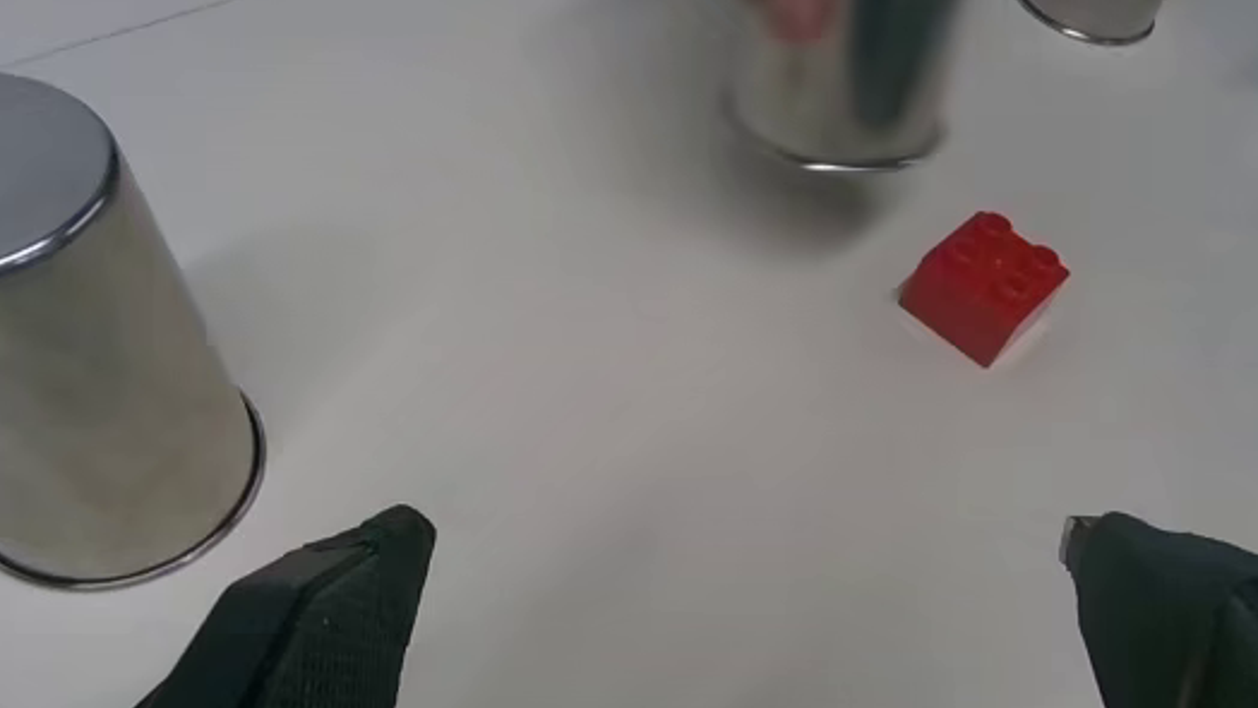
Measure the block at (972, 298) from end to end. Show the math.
Physical size ~ 3.5 cm
Edges: (945, 337), (1019, 236)
Size in pixels = sqrt((1019 - 945)**2 + (337 - 236)**2) = 125 px
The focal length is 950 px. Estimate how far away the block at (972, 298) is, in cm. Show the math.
Depth = focal length * physical size / size in pixels = 950 * 3.5 / 125 = 26.6 cm
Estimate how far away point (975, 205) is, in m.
0.30
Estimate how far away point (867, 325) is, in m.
0.27
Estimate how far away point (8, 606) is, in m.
0.19
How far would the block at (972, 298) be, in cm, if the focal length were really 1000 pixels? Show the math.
Depth = focal length * physical size / size in pixels = 1000 * 3.5 / 125 = 28.0 cm
